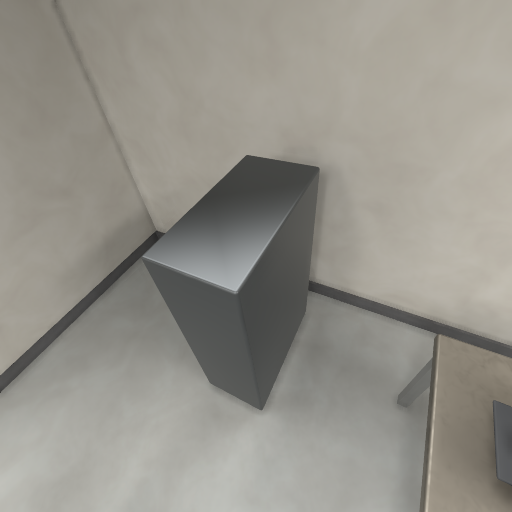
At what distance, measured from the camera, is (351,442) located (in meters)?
1.781

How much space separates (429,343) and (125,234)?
293.0 centimetres

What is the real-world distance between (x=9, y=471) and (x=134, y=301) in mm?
1377

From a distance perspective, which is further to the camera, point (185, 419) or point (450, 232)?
point (185, 419)

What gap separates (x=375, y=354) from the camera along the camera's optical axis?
2.158 m

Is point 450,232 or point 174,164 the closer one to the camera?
point 450,232

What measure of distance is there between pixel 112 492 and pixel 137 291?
1.564 metres

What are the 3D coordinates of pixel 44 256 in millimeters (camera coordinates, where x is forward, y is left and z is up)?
(2197, 1675, -4)

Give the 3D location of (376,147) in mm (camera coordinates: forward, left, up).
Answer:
(1512, -657, 591)

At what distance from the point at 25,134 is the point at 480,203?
2817 millimetres

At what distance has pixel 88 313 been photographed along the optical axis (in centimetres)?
263.6

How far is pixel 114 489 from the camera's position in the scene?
1.710m

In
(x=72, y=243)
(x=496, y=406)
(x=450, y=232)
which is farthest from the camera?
(x=72, y=243)

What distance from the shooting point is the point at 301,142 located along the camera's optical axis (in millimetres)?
1689

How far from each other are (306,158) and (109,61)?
1538 millimetres

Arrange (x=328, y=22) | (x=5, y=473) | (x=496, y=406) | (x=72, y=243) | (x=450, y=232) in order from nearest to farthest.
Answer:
(x=496, y=406), (x=328, y=22), (x=450, y=232), (x=5, y=473), (x=72, y=243)

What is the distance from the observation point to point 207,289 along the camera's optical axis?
100.9cm

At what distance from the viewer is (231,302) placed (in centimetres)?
99.2

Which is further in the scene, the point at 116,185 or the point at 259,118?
the point at 116,185

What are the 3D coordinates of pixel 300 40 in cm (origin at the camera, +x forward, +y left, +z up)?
(133.9, -21.5, 104.1)

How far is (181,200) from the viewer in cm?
262.9

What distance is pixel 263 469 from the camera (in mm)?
1721

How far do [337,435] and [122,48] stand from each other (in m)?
2.893
